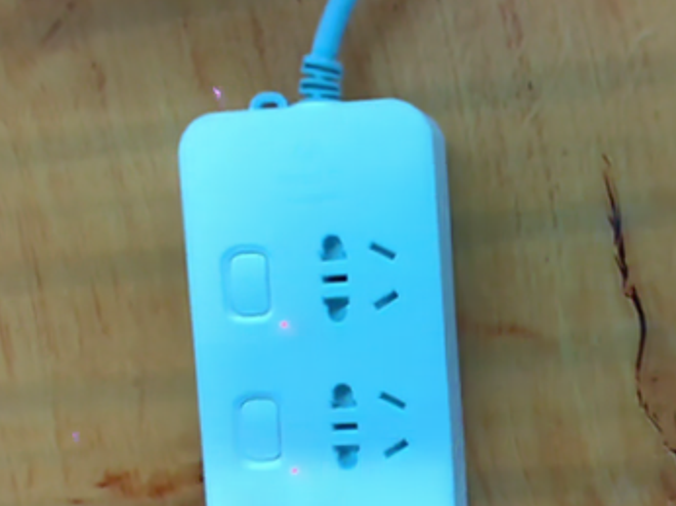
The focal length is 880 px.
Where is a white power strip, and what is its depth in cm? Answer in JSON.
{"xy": [315, 176], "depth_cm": 24.6}
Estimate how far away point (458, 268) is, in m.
0.273
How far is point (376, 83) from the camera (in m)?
0.272
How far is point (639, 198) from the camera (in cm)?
26.4
